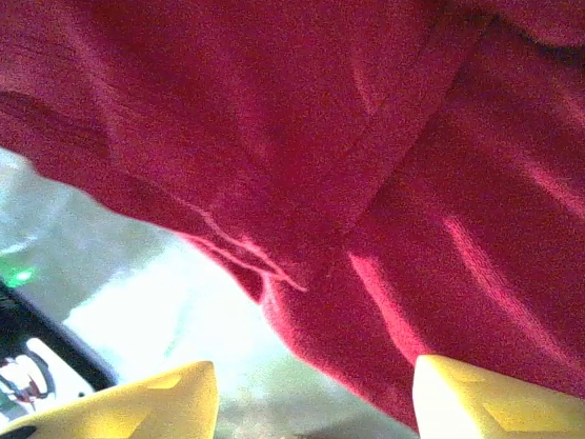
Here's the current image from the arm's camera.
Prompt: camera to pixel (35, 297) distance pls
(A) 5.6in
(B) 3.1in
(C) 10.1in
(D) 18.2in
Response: C

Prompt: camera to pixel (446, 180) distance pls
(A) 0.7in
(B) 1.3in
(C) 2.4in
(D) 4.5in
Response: D

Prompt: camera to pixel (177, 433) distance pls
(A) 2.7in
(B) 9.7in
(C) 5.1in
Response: A

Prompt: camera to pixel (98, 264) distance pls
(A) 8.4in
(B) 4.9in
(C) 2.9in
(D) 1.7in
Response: A

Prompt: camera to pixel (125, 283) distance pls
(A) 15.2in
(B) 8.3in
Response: B

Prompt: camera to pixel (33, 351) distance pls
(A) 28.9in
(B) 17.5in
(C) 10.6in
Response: C

